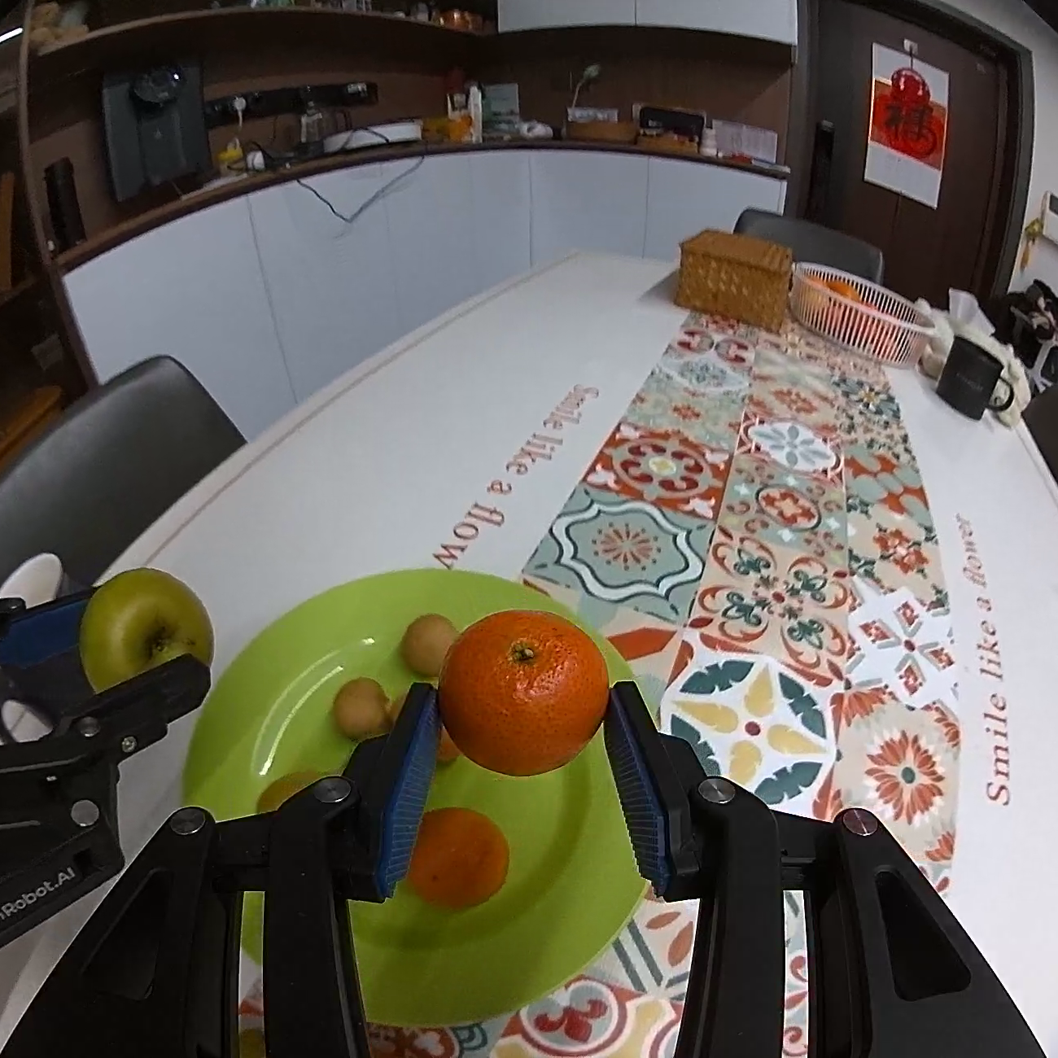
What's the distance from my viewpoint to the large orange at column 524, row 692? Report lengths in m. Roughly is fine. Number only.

0.11

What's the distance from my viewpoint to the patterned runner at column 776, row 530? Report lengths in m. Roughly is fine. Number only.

0.31

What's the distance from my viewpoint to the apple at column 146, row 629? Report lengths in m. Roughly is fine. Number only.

0.12

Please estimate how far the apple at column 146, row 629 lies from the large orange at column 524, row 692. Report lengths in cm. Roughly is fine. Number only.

12

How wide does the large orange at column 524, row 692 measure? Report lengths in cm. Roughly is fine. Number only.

4

